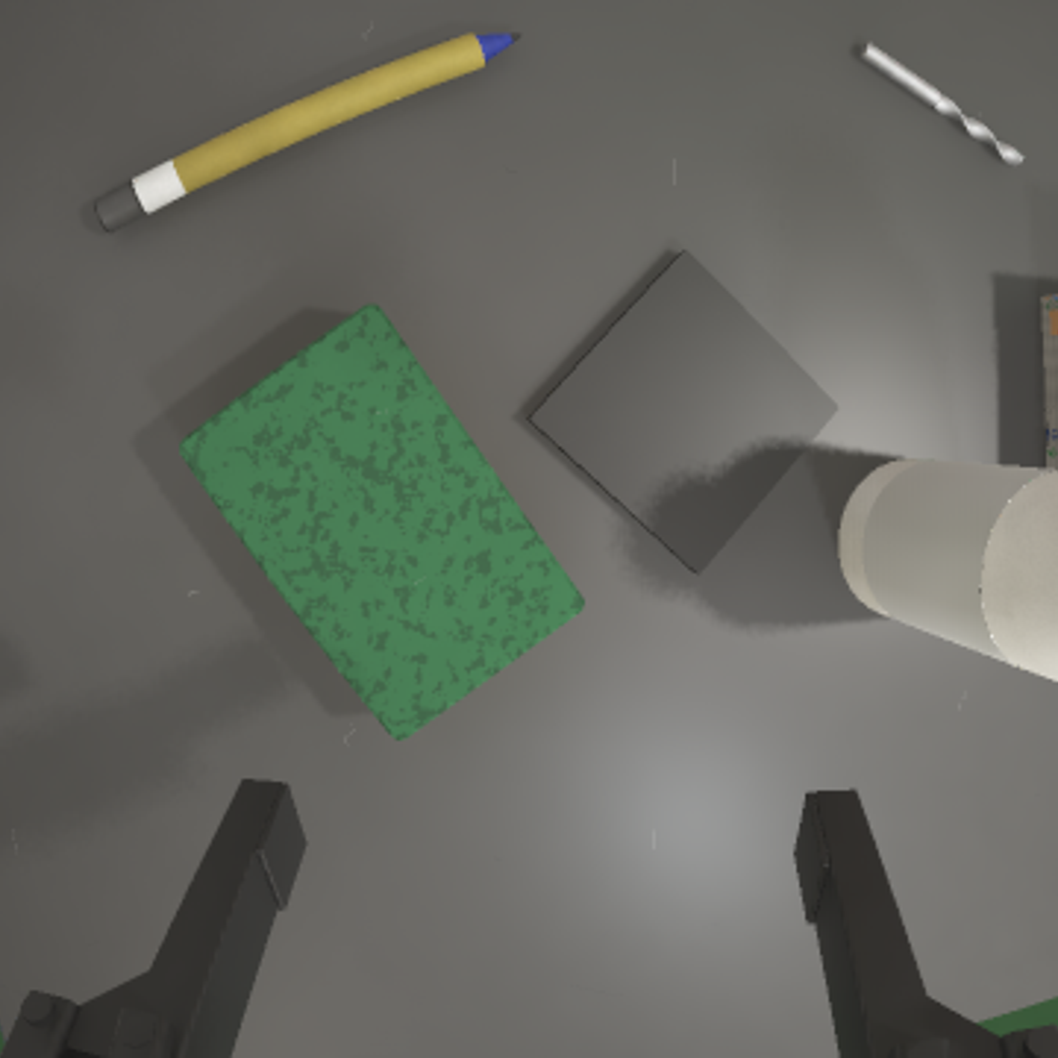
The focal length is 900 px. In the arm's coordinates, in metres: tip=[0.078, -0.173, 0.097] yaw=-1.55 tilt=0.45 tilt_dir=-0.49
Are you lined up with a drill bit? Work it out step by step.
Drill bit: at (936, 101)
Spot straight below the gripper: (484, 670)
Error right in the picture ≈ 0.144 m
Error up in the picture ≈ 0.168 m
Picture right, in the arm's axes = (cos(yaw), sin(yaw)) = (cos(-1.55), sin(-1.55)) = (0.021, -1.000)
Picture up, in the arm's axes = (-sin(yaw), cos(yaw)) = (1.000, 0.021)
Move = error right × picture right + error up × picture up = 0.144 × (0.021, -1.000) + 0.168 × (1.000, 0.021) = (0.171, -0.140) m
Goal = tip + move = (0.078, -0.173) + (0.171, -0.140) = (0.249, -0.313) m
Length of the move = √(0.171² + (-0.140)²) = 0.221 m
Lined up (within 0.02 m)? 0.221 ≥ 0.02, so no
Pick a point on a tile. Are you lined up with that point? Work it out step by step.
Tile: at (686, 412)
Spot straight below the gripper: (484, 670)
Error right in the picture ≈ 0.057 m
Error up in the picture ≈ 0.064 m
Picture right, in the arm's axes = (cos(yaw), sin(yaw)) = (cos(-1.55), sin(-1.55)) = (0.021, -1.000)
Picture up, in the arm's axes = (-sin(yaw), cos(yaw)) = (1.000, 0.021)
Move = error right × picture right + error up × picture up = 0.057 × (0.021, -1.000) + 0.064 × (1.000, 0.021) = (0.065, -0.056) m
Goal = tip + move = (0.078, -0.173) + (0.065, -0.056) = (0.143, -0.229) m
Length of the move = √(0.065² + (-0.056)²) = 0.086 m
Lined up (within 0.02 m)? 0.086 ≥ 0.02, so no
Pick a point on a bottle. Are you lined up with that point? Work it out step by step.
Bottle: at (1044, 568)
Spot straight below the gripper: (484, 670)
Error right in the picture ≈ 0.113 m
Error up in the picture ≈ 0.032 m
Picture right, in the arm's axes = (cos(yaw), sin(yaw)) = (cos(-1.55), sin(-1.55)) = (0.021, -1.000)
Picture up, in the arm's axes = (-sin(yaw), cos(yaw)) = (1.000, 0.021)
Move = error right × picture right + error up × picture up = 0.113 × (0.021, -1.000) + 0.032 × (1.000, 0.021) = (0.034, -0.112) m
Goal = tip + move = (0.078, -0.173) + (0.034, -0.112) = (0.112, -0.285) m
Length of the move = √(0.034² + (-0.112)²) = 0.117 m
Lined up (within 0.02 m)? 0.117 ≥ 0.02, so no
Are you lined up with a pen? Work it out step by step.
Pen: at (295, 124)
Spot straight below the gripper: (484, 670)
Error right in the picture ≈ -0.049 m
Error up in the picture ≈ 0.140 m
Picture right, in the arm's axes = (cos(yaw), sin(yaw)) = (cos(-1.55), sin(-1.55)) = (0.021, -1.000)
Picture up, in the arm's axes = (-sin(yaw), cos(yaw)) = (1.000, 0.021)
Move = error right × picture right + error up × picture up = -0.049 × (0.021, -1.000) + 0.140 × (1.000, 0.021) = (0.139, 0.052) m
Goal = tip + move = (0.078, -0.173) + (0.139, 0.052) = (0.217, -0.121) m
Length of the move = √(0.139² + 0.052²) = 0.148 m
Lined up (within 0.02 m)? 0.148 ≥ 0.02, so no
